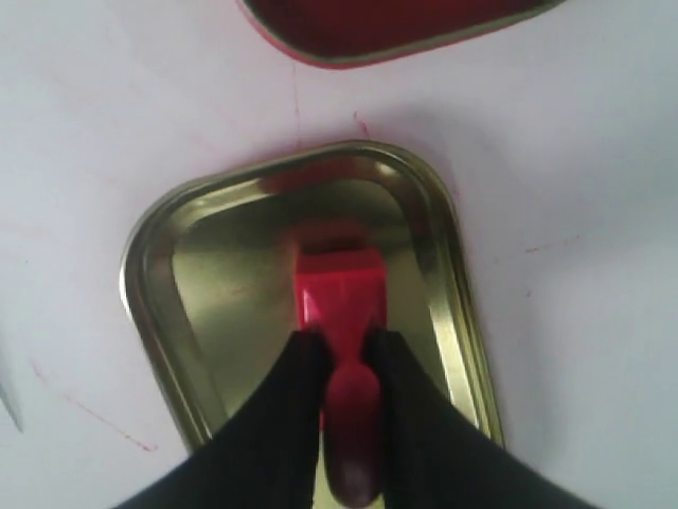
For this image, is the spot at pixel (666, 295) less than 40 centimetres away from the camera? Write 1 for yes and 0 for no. 1
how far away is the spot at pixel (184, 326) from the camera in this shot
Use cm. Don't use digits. Fourteen centimetres.
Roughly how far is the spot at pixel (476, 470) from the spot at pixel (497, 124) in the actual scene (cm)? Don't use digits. Ten centimetres.
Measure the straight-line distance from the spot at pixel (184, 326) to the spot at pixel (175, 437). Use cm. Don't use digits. Four centimetres.
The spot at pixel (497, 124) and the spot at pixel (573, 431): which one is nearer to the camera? The spot at pixel (497, 124).
